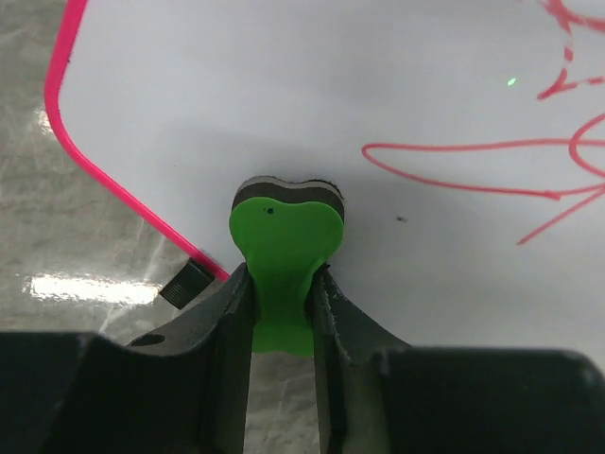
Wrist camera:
Of the two, point (59, 411) and point (211, 428), which is closest to the camera?
point (59, 411)
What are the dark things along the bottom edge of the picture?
Your gripper's fingers
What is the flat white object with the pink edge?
A small whiteboard
Report the depth value at the spot seen at (186, 282). (in cm) Leave out the unit.
18.5
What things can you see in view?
You can see a green eraser with a dark pad, a pink-edged whiteboard with red marker lines, a small black block-like piece, a grey surface and your black gripper fingers.
Judging from the image, how far is the spot seen at (186, 282) from the green eraser seen at (284, 236)? (in cm) Leave out the unit.
8.4
Is the gap between the camera and the green eraser seen at (284, 236) smaller than 9 centimetres?
No.
